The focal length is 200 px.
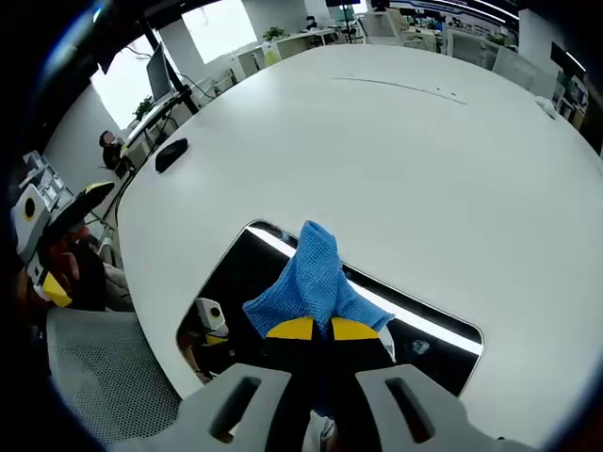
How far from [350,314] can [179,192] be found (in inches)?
11.97

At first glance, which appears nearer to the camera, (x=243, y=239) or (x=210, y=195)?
(x=243, y=239)

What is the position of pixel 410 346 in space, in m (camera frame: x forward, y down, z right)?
(0.100, 0.077, 0.065)

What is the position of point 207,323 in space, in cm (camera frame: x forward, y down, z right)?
(14.1, 8.3, -9.0)

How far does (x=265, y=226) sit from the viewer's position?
178 millimetres

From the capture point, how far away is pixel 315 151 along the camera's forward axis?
0.223 meters

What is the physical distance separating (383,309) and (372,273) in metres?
0.029

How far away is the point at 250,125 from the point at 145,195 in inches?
10.88

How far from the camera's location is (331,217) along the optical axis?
17.0cm

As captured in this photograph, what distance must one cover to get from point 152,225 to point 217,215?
0.156 metres

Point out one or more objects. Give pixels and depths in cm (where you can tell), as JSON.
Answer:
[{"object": "round white desk", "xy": [396, 169], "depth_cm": 18.0}, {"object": "bunched blue cleaning cloth", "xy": [312, 279], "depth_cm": 10.5}, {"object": "dark mirror", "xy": [247, 279]}, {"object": "grey mesh chair", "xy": [99, 391]}]

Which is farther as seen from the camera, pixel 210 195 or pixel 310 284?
pixel 210 195

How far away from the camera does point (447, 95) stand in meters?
0.249

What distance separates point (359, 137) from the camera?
0.715 feet

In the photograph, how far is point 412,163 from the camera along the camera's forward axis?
0.180 m

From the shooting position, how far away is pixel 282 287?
0.115 metres

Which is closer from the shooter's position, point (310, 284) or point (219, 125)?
point (310, 284)

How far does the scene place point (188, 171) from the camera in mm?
289
